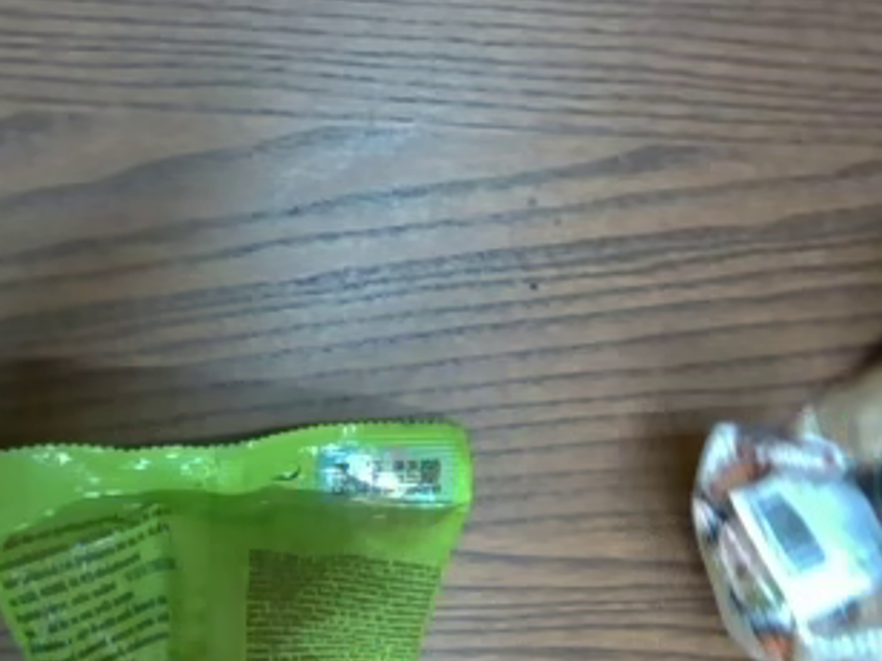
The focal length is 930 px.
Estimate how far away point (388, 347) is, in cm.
27.7
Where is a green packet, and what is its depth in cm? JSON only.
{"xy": [213, 576], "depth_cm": 24.9}
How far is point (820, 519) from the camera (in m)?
0.284
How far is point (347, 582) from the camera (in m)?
0.255
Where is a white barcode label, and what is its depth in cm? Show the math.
Pixel: (823, 542)
Endpoints: (787, 476), (855, 596)
Size in the image = sqrt((855 - 787)^2 + (596 - 476)^2) = 138 px
True size ≈ 4.3 cm
Depth = focal length * true size / size in the image = 930 * 4.3 / 138 = 29.0 cm
